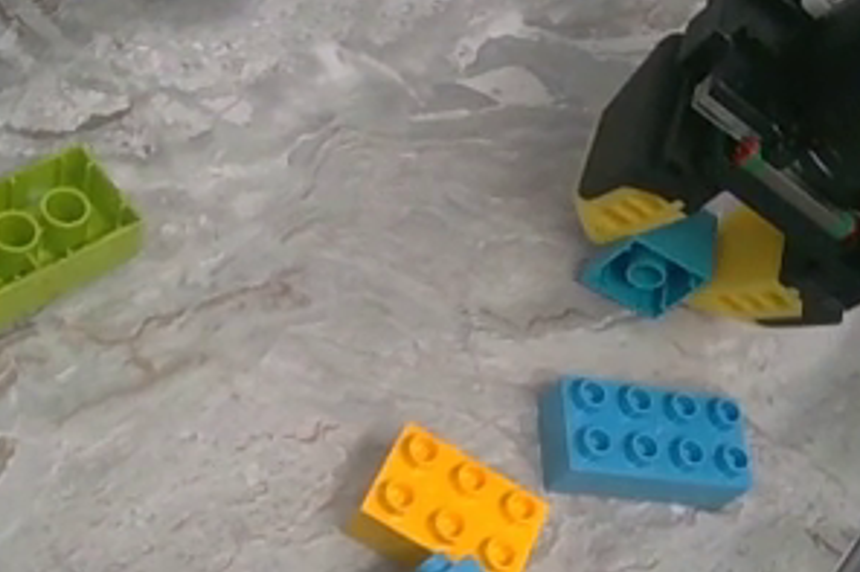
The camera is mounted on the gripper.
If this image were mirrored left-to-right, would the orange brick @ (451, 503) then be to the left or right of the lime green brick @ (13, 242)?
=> left
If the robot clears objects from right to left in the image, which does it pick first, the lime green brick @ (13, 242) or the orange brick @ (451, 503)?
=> the orange brick
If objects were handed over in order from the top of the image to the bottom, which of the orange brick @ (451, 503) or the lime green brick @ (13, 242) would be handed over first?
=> the lime green brick
